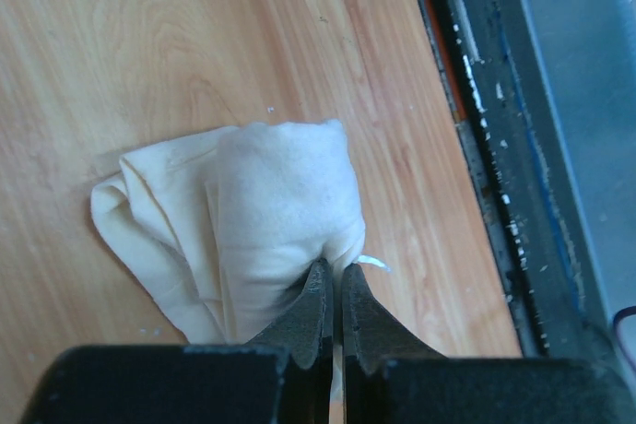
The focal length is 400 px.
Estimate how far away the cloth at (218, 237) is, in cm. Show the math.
Real span: about 8.2 cm
Opposite edges: (122, 261), (359, 204)
Span in pixels = sqrt((359 - 122)^2 + (261 - 204)^2) = 244 px
Depth = focal length * real span / span in pixels = 400 * 8.2 / 244 = 13.4 cm
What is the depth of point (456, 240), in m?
0.25
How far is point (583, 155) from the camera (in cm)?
39.7
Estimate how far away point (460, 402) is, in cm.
3.2
